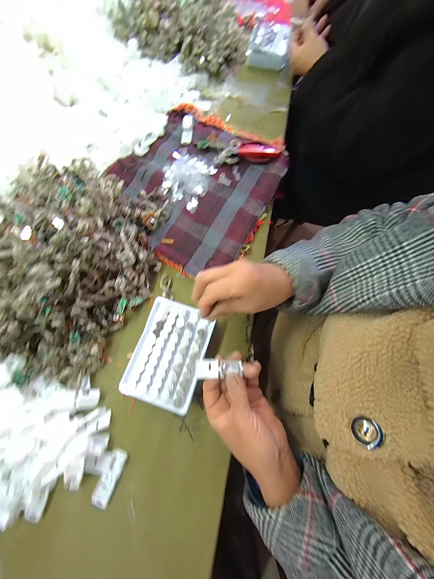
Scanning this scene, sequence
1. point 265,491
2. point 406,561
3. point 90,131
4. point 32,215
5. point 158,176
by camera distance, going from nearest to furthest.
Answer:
point 406,561 < point 265,491 < point 32,215 < point 158,176 < point 90,131

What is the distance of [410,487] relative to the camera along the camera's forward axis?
0.149 m

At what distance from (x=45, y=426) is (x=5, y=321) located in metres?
0.137

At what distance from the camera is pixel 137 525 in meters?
0.235

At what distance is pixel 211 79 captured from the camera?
498mm

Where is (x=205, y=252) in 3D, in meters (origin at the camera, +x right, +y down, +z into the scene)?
(-0.020, -0.062, 0.334)

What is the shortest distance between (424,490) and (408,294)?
0.494 ft

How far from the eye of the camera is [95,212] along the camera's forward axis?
26.5cm

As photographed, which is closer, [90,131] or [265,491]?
[265,491]

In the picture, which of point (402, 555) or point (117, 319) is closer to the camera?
point (402, 555)

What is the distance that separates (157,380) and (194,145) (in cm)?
43.5

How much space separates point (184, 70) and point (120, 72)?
15.0 cm

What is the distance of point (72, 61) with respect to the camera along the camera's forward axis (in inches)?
17.48

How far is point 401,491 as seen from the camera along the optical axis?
5.90 inches

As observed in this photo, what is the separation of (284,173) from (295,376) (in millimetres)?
366

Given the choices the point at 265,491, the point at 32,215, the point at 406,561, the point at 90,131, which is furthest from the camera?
the point at 90,131

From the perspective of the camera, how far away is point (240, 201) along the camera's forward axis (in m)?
0.364

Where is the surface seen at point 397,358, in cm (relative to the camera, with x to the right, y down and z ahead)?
(15.1, 5.7, 16.5)

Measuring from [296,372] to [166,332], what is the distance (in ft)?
0.704

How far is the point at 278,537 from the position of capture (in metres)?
0.196

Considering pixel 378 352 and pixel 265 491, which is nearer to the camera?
pixel 378 352

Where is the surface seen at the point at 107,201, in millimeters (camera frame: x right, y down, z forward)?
(-151, -122, 274)

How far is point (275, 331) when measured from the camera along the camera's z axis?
37.3 cm
